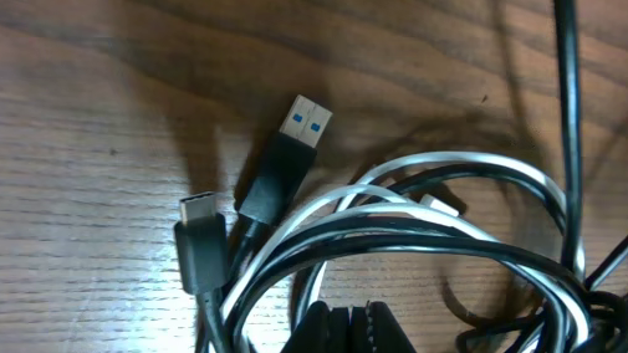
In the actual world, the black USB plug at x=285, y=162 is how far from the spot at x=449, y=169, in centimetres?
5.7
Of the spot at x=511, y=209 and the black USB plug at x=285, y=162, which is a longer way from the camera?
spot at x=511, y=209
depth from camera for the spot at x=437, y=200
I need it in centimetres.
14.4
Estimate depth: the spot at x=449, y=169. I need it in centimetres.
13.7
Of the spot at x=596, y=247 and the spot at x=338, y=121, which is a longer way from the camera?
spot at x=596, y=247
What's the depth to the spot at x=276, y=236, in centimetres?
12.5
